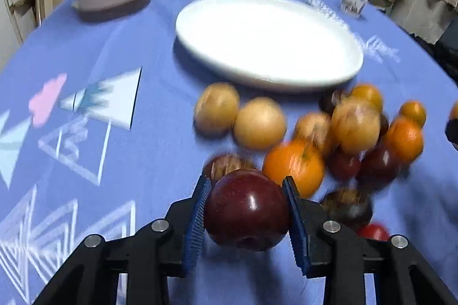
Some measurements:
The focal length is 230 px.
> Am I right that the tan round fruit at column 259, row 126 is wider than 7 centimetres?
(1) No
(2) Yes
1
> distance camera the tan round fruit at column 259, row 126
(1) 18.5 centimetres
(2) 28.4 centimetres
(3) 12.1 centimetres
1
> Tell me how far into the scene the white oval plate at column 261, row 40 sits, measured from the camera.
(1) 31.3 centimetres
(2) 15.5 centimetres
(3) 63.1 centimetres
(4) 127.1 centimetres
1
